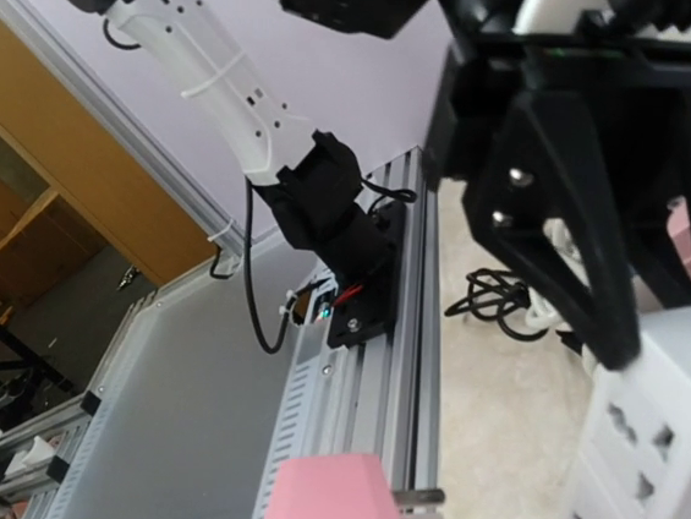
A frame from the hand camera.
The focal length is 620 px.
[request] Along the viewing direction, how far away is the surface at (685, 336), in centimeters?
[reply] 15.4 centimeters
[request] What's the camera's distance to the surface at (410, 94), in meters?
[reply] 0.738 meters
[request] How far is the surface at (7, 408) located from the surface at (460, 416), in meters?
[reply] 3.779 meters
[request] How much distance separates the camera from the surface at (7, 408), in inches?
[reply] 135.1 inches
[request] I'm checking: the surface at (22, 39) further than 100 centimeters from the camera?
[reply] No
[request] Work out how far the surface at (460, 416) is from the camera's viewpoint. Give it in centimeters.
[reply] 41.2 centimeters
